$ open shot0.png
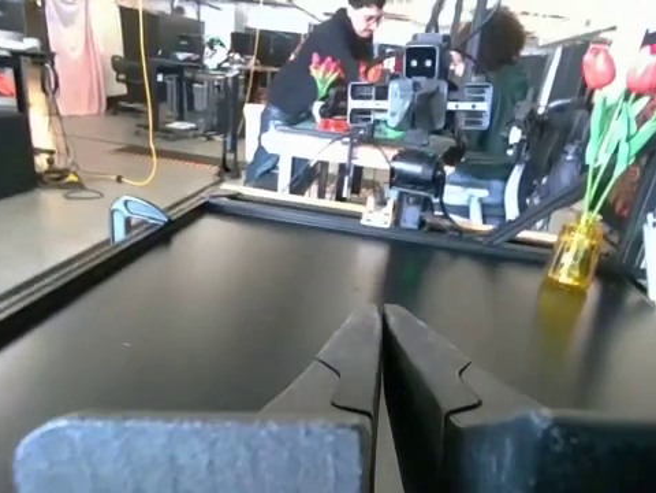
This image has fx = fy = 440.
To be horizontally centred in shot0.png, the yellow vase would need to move left.
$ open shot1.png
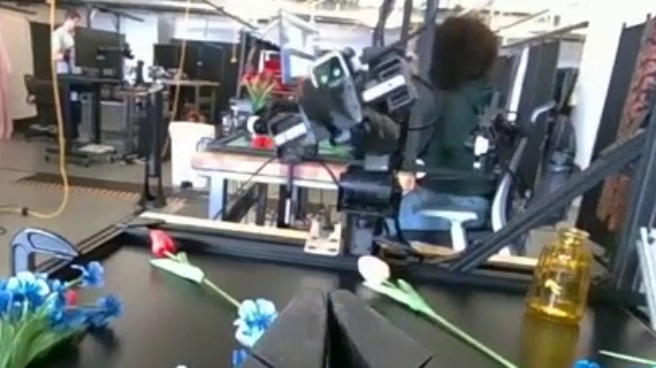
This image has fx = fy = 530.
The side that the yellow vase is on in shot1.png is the right.
